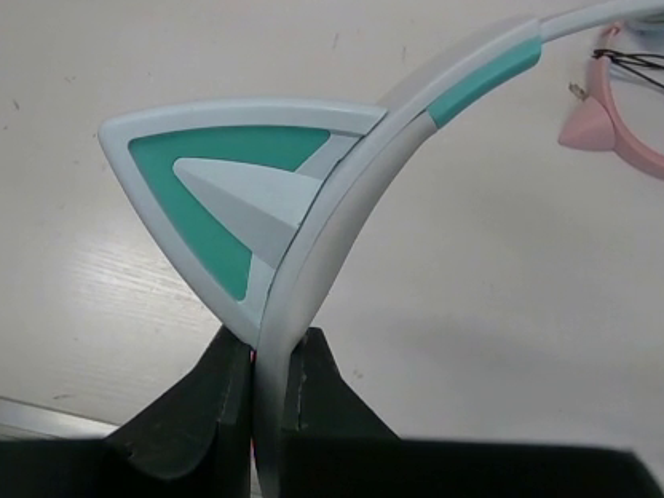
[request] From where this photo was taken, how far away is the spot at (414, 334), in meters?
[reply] roughly 0.541 m
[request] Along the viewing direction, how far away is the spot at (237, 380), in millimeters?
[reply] roughly 103 mm
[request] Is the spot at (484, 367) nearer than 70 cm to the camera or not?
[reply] yep
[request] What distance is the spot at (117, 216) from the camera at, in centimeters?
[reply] roughly 52.3 cm
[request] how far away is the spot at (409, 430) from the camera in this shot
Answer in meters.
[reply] roughly 0.526 m
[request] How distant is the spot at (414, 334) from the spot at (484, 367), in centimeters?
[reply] roughly 6.8 cm
